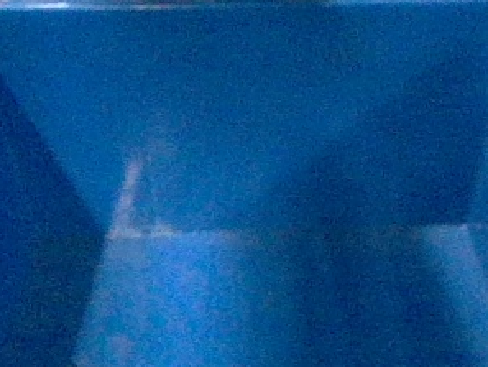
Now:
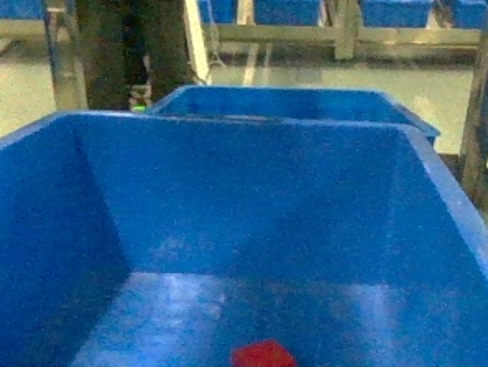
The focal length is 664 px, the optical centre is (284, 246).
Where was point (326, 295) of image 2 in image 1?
[394, 249]
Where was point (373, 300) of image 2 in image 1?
[463, 254]
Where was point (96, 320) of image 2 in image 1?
[69, 344]
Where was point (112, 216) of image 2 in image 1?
[62, 160]
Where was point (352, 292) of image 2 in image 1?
[430, 239]
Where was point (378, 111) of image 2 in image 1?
out of view
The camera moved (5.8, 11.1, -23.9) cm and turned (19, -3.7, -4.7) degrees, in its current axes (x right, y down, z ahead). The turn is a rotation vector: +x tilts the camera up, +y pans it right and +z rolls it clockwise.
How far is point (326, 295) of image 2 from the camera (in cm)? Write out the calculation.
Same point in image 1: (394, 249)
Lens distortion: small
With the camera's turn undone = (394, 249) rotated by (-19, 3.7, 4.7) degrees = (437, 491)
Shift in y = 491 - 295 = 196 px
Pixels from centre = 491 - 246 = 245 px
Depth = (focal length × move down - pixels from centre × move ahead) / shift = (664 × 11.1 - 245 × (-23.9)) / 196 = (7370.4 - (-5855.5)) / 196 = 13225.9 / 196 = 67.5 cm
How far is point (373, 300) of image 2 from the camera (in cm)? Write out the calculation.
Same point in image 1: (463, 254)
Lens distortion: small
With the camera's turn undone = (463, 254) rotated by (-19, 3.7, 4.7) degrees = (513, 505)
Shift in y = 505 - 300 = 205 px
Pixels from centre = 505 - 246 = 259 px
Depth = (focal length × move down - pixels from centre × move ahead) / shift = (664 × 11.1 - 259 × (-23.9)) / 205 = (7370.4 - (-6190.1)) / 205 = 13560.5 / 205 = 66.1 cm
